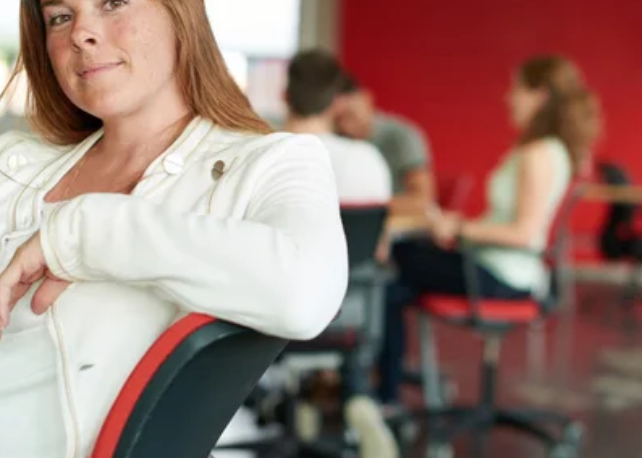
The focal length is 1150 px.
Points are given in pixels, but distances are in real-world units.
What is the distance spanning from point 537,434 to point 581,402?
1030 millimetres

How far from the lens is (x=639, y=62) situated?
9.65 m

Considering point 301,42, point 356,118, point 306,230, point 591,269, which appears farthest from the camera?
point 591,269

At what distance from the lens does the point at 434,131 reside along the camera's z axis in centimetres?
1004

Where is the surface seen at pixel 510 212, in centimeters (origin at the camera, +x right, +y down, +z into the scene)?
(68, -6, 414)

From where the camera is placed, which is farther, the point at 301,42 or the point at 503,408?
the point at 301,42

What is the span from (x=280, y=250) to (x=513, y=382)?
4.33 meters

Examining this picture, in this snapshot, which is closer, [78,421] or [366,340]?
[78,421]

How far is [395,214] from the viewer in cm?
448

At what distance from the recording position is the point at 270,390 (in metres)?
4.33

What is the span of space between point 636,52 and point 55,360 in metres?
9.05

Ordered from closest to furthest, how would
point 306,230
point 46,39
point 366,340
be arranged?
1. point 306,230
2. point 46,39
3. point 366,340

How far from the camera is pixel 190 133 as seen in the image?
1371mm

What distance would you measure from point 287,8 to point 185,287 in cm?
582

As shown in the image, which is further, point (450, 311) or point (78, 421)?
point (450, 311)

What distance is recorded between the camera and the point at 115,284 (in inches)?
49.3

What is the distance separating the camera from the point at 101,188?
141 cm

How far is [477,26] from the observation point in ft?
32.5

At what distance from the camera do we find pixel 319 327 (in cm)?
118

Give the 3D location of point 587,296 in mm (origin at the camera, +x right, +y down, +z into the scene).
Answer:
(1970, 501, 8524)

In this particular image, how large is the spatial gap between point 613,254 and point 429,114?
2.61m

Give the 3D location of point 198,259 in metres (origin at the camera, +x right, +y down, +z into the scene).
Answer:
(-0.12, 0.03, 1.13)

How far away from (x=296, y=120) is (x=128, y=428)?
9.09ft
